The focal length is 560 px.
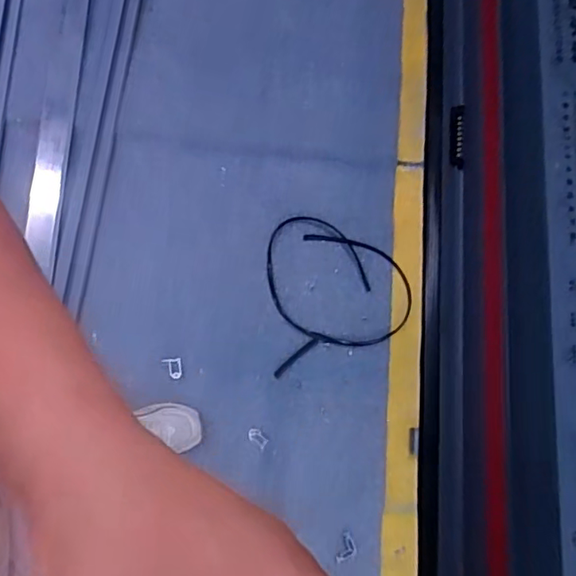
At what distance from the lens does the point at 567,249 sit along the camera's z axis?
0.24 m

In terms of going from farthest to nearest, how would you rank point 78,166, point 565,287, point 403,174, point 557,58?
point 78,166 → point 403,174 → point 557,58 → point 565,287

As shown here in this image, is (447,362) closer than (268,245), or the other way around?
(447,362)

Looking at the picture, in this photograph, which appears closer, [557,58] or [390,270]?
[557,58]

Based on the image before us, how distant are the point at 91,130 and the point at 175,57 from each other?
0.32 m

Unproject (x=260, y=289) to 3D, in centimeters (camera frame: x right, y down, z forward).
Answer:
(-6.7, 0.5, 137.4)

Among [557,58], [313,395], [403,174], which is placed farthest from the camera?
[403,174]

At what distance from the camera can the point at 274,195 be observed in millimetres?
1400

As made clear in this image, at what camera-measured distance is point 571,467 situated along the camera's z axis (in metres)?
0.21

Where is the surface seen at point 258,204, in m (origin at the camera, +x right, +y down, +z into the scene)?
(-0.074, -0.209, 1.403)

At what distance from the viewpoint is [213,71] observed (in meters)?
1.55

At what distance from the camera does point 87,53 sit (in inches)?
61.14

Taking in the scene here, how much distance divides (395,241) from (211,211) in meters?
0.47

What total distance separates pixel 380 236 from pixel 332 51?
1.999 feet

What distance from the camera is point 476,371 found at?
1.207 feet

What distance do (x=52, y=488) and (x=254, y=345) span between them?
117.5 centimetres

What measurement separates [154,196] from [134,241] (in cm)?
12.7

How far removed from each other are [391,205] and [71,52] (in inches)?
41.36

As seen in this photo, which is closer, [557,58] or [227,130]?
[557,58]

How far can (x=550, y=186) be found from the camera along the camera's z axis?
243mm

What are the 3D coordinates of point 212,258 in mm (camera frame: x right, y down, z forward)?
(-190, -73, 1409)

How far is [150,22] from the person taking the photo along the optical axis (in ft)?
5.04

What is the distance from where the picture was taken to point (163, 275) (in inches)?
56.29
